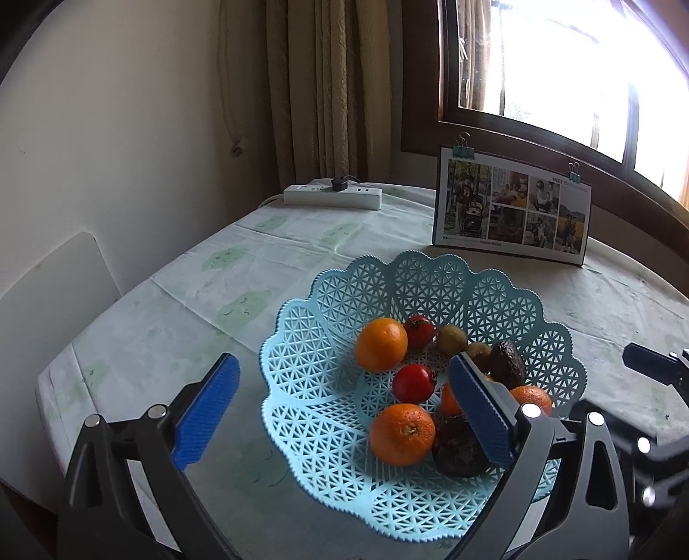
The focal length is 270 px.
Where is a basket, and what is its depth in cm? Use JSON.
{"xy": [310, 328], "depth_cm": 18.9}
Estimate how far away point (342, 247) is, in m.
0.354
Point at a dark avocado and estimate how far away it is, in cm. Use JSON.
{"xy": [459, 448], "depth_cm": 11.6}
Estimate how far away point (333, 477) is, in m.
0.108
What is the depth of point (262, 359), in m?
0.140
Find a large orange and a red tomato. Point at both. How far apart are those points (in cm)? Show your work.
Large orange: pixel (381, 345), depth ≈ 17.7 cm
Red tomato: pixel (414, 382), depth ≈ 15.8 cm
Gap across the image ≈ 2.9 cm
Depth gap = 17.7 - 15.8 = 1.9 cm
Total distance = sqrt(gap across the image^2 + depth gap^2) = sqrt(2.9^2 + 1.9^2) = 3.5 cm
